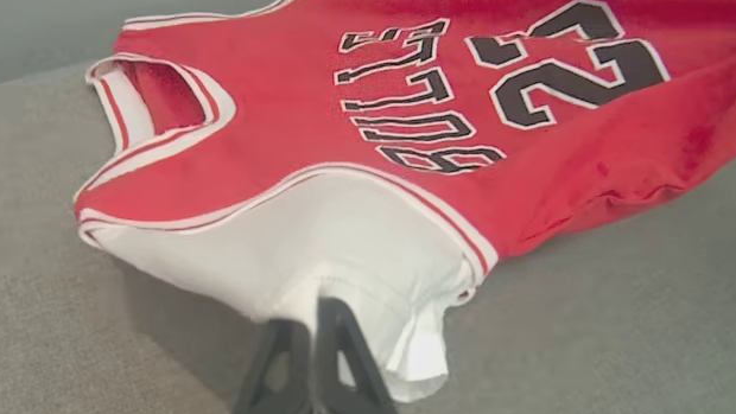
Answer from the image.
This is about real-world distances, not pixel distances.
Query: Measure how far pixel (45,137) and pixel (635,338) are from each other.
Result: Around 34.3 cm.
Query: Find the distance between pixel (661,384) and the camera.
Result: Around 30.8 cm.
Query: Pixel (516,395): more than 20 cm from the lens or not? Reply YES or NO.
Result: YES.
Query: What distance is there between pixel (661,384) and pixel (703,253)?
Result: Around 9.7 cm.
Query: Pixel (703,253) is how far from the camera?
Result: Around 36.1 cm.
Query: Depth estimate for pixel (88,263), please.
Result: Around 27.7 cm.
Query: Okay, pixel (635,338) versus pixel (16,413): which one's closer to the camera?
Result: Pixel (16,413).
